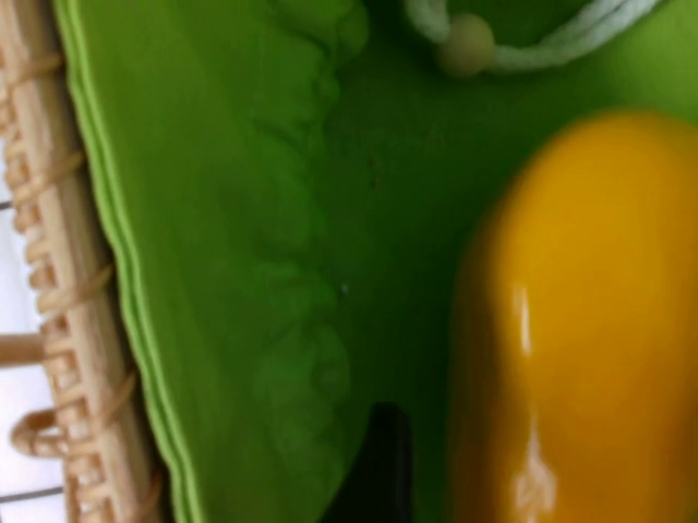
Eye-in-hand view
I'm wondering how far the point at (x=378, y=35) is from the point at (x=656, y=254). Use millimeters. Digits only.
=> 92
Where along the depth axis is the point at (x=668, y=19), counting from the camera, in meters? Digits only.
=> 0.164
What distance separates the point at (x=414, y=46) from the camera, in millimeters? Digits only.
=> 167
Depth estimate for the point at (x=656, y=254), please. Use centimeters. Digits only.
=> 10.6
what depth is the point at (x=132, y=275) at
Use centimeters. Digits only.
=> 9.7
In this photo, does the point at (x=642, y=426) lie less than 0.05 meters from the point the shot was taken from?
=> No
